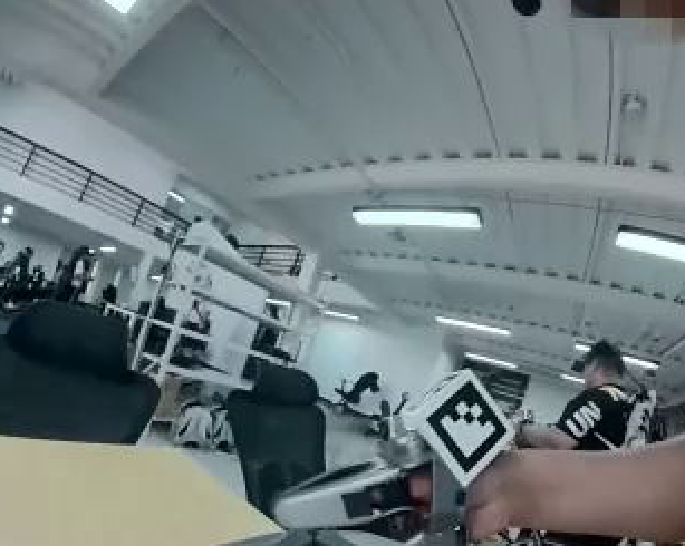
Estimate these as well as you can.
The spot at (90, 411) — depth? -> 0.65 m
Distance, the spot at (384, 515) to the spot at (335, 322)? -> 4.69 m
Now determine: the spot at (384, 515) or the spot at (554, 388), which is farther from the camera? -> The spot at (554, 388)
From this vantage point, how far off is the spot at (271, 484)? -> 1.01 m
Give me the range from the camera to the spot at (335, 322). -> 4.88 m
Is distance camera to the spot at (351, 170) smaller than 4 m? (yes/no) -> Yes
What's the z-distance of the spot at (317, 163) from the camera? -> 3.22 m
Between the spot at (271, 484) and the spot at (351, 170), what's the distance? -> 2.73 m
